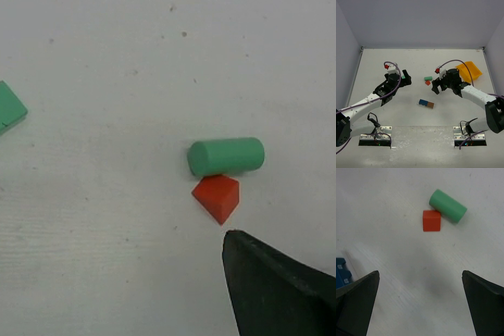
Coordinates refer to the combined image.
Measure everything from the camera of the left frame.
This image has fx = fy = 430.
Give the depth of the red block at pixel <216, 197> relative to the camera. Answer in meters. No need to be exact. Approximately 0.35 meters.
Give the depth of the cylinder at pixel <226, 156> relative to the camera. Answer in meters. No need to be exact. Approximately 0.34 meters.
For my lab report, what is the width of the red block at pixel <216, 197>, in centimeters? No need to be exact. It's about 4 centimeters across.
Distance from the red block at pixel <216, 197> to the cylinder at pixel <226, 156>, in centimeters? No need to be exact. It comes to 3 centimeters.
